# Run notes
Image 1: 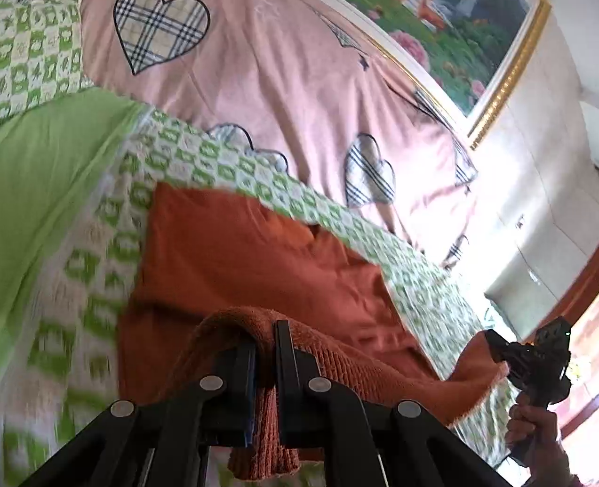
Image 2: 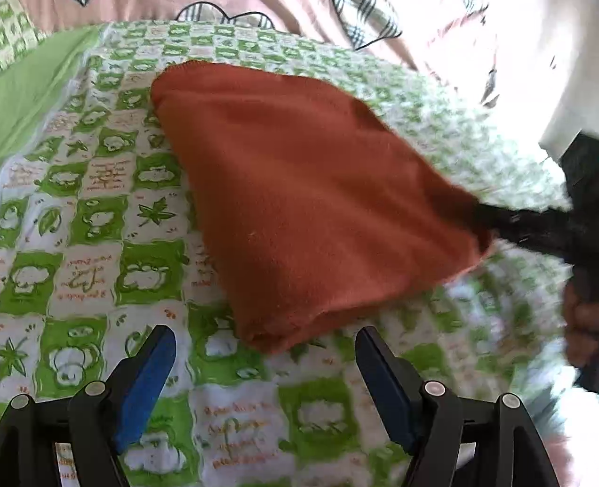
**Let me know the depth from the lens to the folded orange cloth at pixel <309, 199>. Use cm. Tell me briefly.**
Maybe 16.6 cm.

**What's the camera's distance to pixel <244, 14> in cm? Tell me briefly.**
About 43.3 cm.

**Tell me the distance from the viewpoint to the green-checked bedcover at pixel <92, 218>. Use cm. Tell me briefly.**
15.6 cm from the camera.

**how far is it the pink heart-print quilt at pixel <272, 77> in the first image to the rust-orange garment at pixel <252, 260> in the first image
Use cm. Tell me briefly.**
35.9 cm or so.

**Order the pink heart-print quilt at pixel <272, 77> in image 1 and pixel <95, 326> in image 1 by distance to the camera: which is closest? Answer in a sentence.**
That's pixel <95, 326> in image 1.

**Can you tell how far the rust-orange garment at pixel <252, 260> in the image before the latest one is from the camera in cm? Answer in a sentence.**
That's 37.5 cm.

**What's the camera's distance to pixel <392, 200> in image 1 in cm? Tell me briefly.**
76.5 cm or so.

